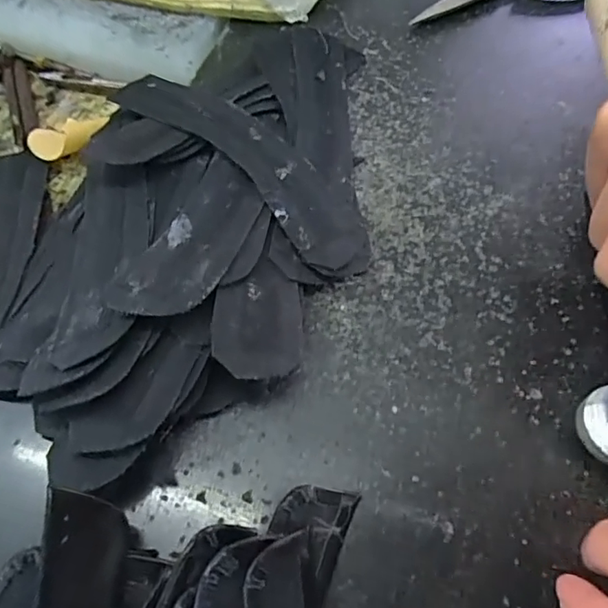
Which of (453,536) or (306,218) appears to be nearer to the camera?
(453,536)

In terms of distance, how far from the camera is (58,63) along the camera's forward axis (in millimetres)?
351

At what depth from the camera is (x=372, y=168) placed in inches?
11.23

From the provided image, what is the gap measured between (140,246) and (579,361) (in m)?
0.192

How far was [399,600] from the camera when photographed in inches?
6.85

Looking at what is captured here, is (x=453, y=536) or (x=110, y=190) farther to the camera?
(x=110, y=190)

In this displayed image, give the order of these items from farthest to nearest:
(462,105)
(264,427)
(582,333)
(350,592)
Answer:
1. (462,105)
2. (582,333)
3. (264,427)
4. (350,592)

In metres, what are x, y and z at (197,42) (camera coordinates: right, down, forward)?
(-0.069, -0.168, 0.337)

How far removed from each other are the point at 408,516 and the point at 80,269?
16.5 cm

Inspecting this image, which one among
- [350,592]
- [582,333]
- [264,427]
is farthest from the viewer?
[582,333]

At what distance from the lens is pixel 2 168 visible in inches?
11.90

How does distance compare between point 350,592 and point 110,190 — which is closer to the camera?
point 350,592

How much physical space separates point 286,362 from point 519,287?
11.9 cm

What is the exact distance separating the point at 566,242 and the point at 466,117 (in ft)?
0.323

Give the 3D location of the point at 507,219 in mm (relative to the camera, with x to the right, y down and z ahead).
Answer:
(104, -43, 270)

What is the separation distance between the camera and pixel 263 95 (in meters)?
0.287

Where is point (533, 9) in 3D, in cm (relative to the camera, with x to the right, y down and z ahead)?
(16.4, -21.0, 37.6)

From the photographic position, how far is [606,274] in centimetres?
16.8

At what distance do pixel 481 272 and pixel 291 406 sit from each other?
0.112m

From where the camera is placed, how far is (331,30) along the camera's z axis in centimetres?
35.0

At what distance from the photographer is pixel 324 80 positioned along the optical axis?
0.311m

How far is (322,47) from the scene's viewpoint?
327mm

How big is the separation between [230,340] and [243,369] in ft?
0.041
